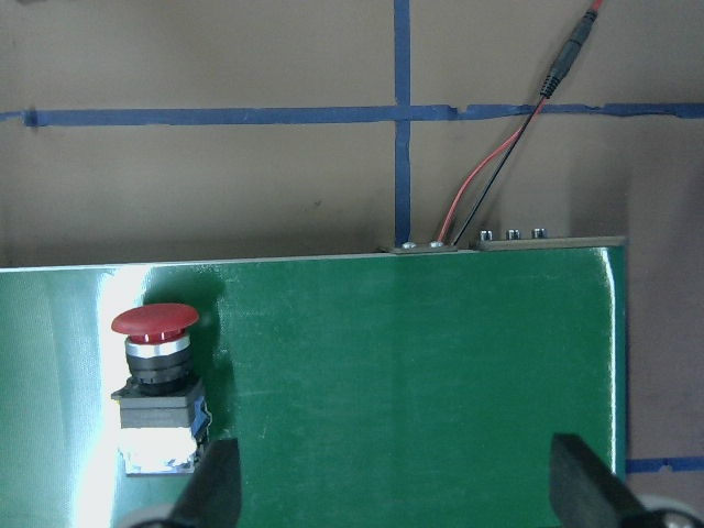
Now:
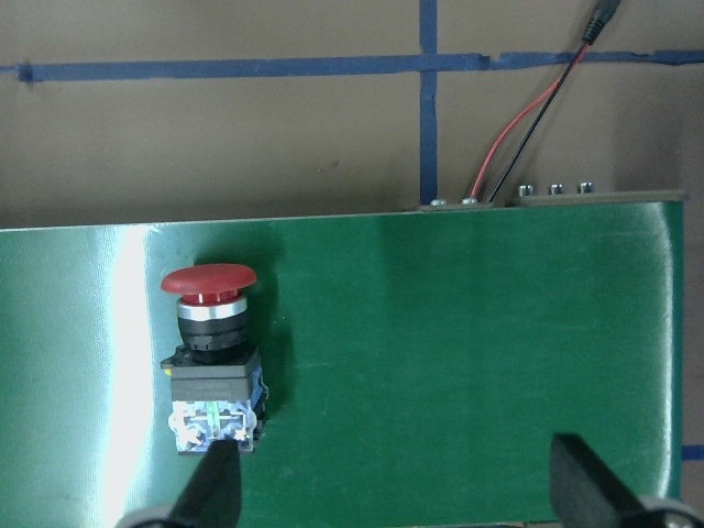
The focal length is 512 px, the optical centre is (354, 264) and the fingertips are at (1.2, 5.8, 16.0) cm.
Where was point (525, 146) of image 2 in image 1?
[489, 190]
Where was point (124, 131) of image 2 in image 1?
[123, 173]
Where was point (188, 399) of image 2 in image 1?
[135, 427]
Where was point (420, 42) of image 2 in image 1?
[395, 94]
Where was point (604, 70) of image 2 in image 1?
[560, 121]
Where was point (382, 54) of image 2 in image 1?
[361, 105]
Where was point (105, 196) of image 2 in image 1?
[103, 233]
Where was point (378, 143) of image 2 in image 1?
[357, 185]
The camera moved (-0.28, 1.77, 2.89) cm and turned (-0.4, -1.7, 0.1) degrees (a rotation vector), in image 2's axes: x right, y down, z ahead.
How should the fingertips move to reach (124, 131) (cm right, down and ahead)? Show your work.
Match in image 1: (123, 173)
Lens distortion: small
Corrected for the turn = (123, 173) rotated by (0.4, 1.7, -0.1) degrees = (141, 171)
Disparity in y = 171 − 131 = 40 px
Pixels from centre = 171 − 264 = -93 px
Depth = (focal length × move down − pixels from centre × move ahead) ÷ disparity = (512 × 1.77 − (-93) × 2.89) ÷ 40 = (906.24 − (-268.77)) ÷ 40 = 1175.01 ÷ 40 = 29.4 cm
Right of the camera = (x − centre x) × depth ÷ focal length = (124 − 354) × 29.4 ÷ 512 = -13.2 cm
Down from the camera = (y − centre y) × depth ÷ focal length = (131 − 264) × 29.4 ÷ 512 = -7.6 cm
From the fingertips = (right, down, depth) − fingertips = (-13.2, -7.6, 29.4) − (1.2, 5.8, 16.0) = (-14.4, -13.4, 13.4) cm
Is that point where the fingertips would close? no
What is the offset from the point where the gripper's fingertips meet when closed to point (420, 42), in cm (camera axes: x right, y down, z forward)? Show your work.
Match in image 1: (395, 94)
Lens distortion: small
Corrected for the turn = (395, 94) rotated by (0.4, 1.7, -0.1) degrees = (410, 89)
Disparity in y = 89 − 42 = 47 px
Pixels from centre = 89 − 264 = -175 px
Depth = (focal length × move down − pixels from centre × move ahead) ÷ disparity = (512 × 1.77 − (-175) × 2.89) ÷ 47 = (906.24 − (-505.75)) ÷ 47 = 1411.99 ÷ 47 = 30.0 cm
Right of the camera = (x − centre x) × depth ÷ focal length = (420 − 354) × 30.0 ÷ 512 = 3.9 cm
Down from the camera = (y − centre y) × depth ÷ focal length = (42 − 264) × 30.0 ÷ 512 = -13.0 cm
From the fingertips = (right, down, depth) − fingertips = (3.9, -13.0, 30.0) − (1.2, 5.8, 16.0) = (2.7, -18.8, 14.0) cm
Is that point where the fingertips would close? no
